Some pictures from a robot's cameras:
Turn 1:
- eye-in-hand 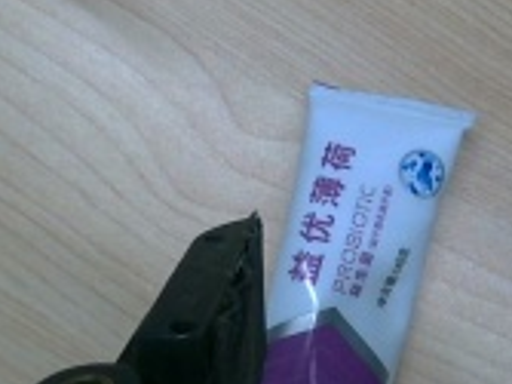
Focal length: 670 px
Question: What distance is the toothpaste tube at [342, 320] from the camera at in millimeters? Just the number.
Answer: 161

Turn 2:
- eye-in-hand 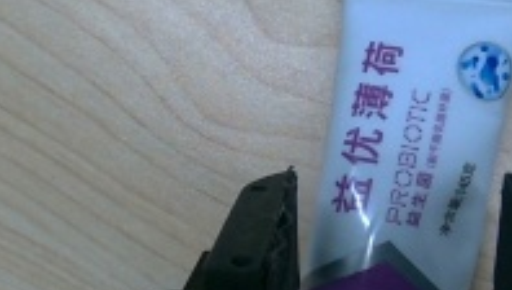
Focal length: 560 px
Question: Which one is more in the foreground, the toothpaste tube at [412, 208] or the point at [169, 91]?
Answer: toothpaste tube at [412, 208]

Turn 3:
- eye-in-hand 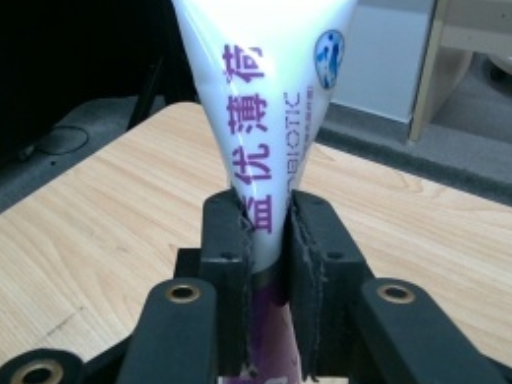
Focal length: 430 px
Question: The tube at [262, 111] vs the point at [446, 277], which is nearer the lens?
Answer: tube at [262, 111]

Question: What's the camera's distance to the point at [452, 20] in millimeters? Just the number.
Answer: 1183

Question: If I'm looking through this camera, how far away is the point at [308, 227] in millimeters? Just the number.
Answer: 88

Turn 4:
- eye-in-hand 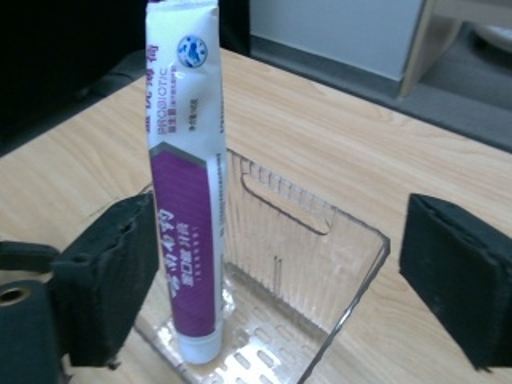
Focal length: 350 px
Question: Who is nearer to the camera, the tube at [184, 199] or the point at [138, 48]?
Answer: tube at [184, 199]

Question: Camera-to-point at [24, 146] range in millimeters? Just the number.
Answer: 372

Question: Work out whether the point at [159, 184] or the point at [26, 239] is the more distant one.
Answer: point at [26, 239]

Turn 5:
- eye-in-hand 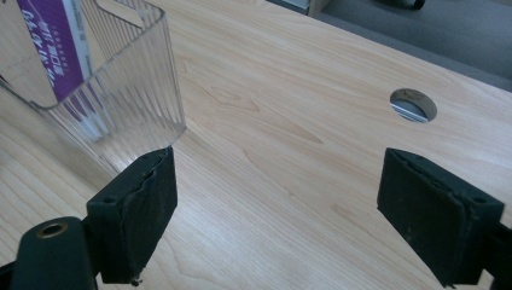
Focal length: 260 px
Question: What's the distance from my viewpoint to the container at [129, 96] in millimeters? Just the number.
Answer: 168

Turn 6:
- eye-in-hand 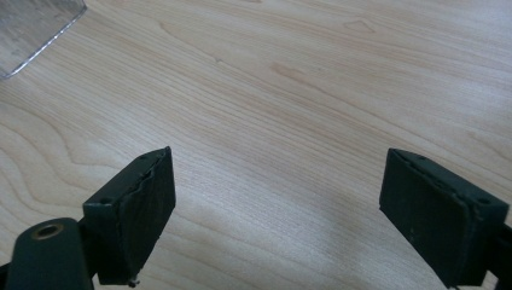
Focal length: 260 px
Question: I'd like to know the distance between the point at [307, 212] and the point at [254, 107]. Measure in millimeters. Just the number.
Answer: 66

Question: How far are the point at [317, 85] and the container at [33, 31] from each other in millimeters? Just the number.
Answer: 188

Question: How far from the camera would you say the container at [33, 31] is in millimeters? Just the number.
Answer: 172

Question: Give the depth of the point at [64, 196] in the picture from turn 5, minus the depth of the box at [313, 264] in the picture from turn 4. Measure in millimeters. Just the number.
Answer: 29

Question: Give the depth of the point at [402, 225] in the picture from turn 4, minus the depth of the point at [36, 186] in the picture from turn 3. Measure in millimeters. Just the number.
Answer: -1139

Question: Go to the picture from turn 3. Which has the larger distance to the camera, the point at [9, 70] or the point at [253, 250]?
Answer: point at [9, 70]

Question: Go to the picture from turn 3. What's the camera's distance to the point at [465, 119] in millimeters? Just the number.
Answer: 1523

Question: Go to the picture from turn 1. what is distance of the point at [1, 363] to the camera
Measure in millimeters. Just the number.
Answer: 187

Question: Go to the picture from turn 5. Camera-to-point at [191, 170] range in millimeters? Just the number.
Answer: 232

